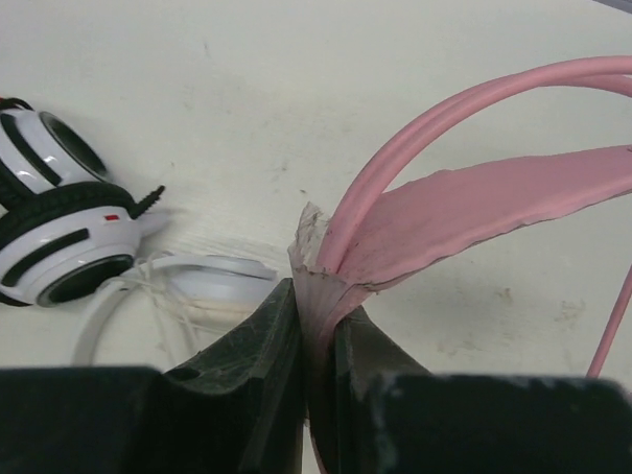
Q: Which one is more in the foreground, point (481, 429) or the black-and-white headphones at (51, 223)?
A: point (481, 429)
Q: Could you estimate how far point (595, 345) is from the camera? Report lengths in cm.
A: 42.0 cm
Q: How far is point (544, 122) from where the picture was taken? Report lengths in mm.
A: 454 mm
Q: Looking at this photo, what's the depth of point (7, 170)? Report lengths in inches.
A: 11.2 in
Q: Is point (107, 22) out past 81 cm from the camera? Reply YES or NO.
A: NO
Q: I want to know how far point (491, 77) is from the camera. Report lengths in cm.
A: 45.4 cm
